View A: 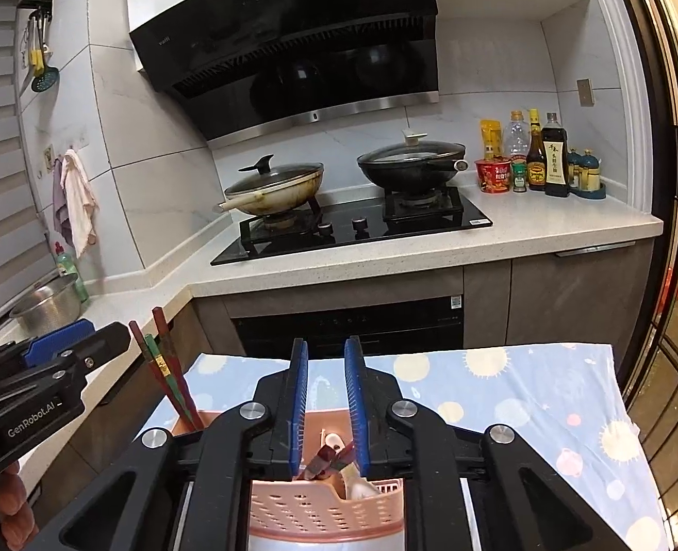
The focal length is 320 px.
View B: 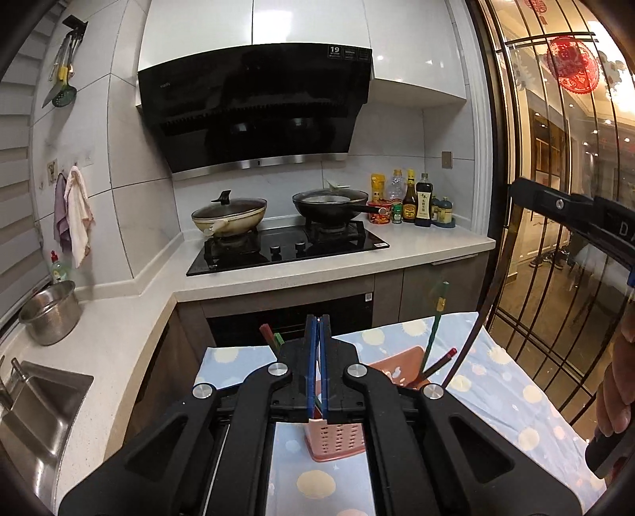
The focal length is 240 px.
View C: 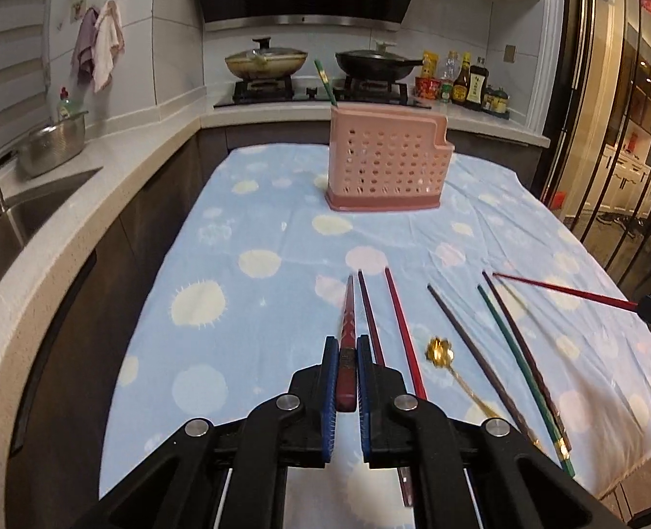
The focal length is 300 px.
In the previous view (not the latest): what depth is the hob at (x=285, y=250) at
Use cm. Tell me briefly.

Estimated at 92.4 centimeters.

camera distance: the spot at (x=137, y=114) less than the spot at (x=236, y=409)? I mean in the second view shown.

no

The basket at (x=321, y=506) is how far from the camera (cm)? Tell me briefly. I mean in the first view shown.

Roughly 19.4 centimeters.

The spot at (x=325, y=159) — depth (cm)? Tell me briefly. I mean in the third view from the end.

The camera is 115.5 centimeters from the spot at (x=325, y=159).

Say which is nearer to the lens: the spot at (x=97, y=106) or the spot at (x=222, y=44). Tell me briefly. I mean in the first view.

The spot at (x=97, y=106), I think.

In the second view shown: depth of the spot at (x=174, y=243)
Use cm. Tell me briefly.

The depth is 102.5 centimeters.

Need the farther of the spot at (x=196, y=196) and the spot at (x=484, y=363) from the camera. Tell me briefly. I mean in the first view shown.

The spot at (x=196, y=196) is further.

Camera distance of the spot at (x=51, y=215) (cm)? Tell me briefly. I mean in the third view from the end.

That's 73.7 centimeters.

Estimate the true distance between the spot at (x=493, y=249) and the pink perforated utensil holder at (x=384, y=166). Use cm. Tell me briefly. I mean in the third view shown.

I'd say 19.4 centimeters.

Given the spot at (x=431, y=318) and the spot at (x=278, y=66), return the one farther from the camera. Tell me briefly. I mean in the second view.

Probably the spot at (x=278, y=66).

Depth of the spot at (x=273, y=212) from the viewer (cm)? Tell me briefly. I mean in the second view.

Its depth is about 124.4 centimeters.

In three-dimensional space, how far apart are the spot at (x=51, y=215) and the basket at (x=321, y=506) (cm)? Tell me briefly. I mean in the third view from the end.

roughly 115.9 centimeters

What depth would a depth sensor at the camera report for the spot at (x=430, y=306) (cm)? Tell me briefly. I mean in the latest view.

It's roughly 29.1 centimeters from the lens.

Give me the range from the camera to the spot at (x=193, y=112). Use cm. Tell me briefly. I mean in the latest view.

The camera is 82.0 centimeters from the spot at (x=193, y=112).

